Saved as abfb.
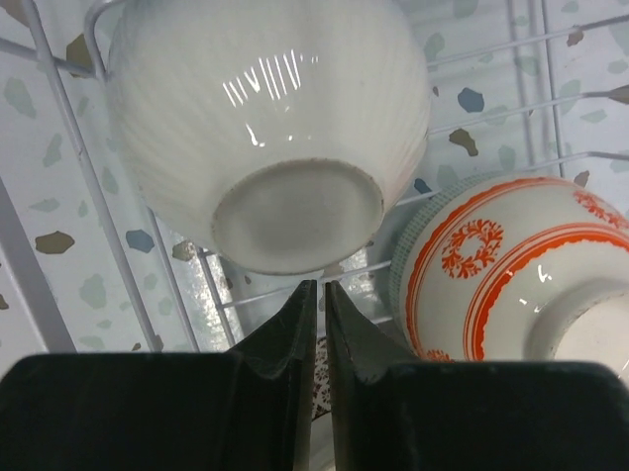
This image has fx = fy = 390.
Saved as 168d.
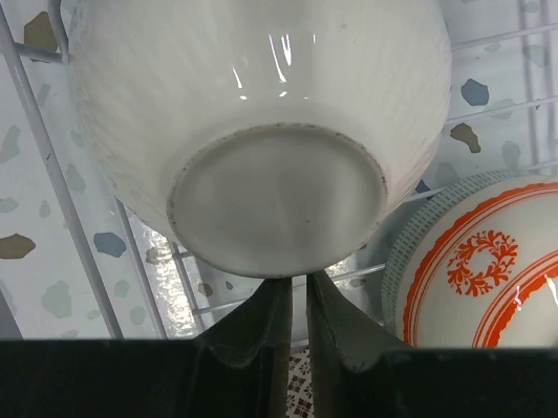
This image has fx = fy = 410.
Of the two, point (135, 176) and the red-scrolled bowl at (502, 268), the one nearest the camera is point (135, 176).
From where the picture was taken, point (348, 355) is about 0.068 m away.
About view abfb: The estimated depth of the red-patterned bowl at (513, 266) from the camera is 0.142 m.
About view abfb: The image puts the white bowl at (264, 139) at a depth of 0.099 m.
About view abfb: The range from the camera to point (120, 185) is 0.209 m.
